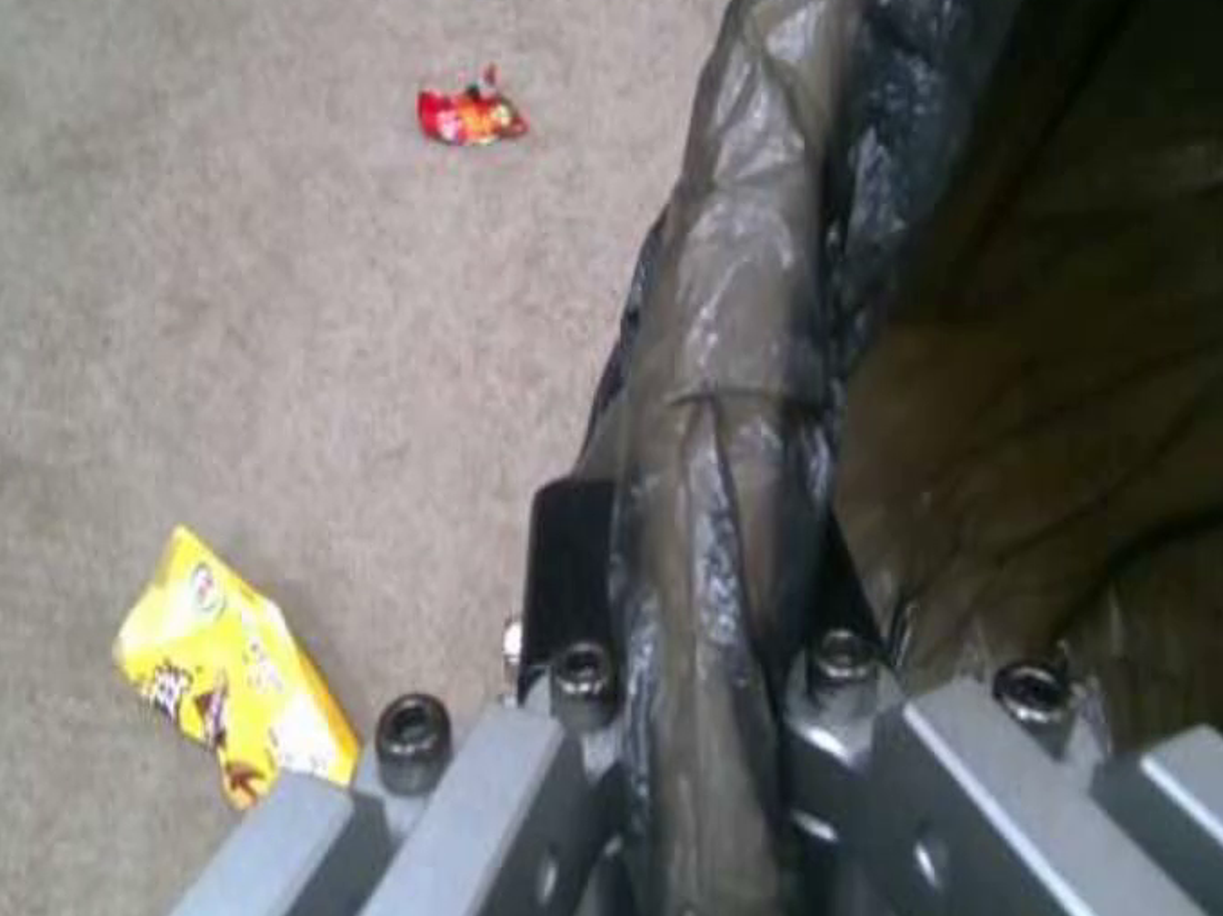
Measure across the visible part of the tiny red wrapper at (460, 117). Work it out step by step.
Real size ~ 7.0 cm
Edge pixels: (424, 131), (508, 99)
Size in the image = sqrt((508 - 424)**2 + (131 - 99)**2) = 90 px
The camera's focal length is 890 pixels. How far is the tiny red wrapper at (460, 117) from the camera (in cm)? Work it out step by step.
Depth = focal length * real size / size in the image = 890 * 7.0 / 90 = 69.2 cm
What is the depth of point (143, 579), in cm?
50.0
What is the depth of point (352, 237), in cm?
63.5
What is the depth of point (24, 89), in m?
0.66
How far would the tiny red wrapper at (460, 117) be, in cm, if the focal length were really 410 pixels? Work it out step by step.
Depth = focal length * real size / size in the image = 410 * 7.0 / 90 = 31.9 cm
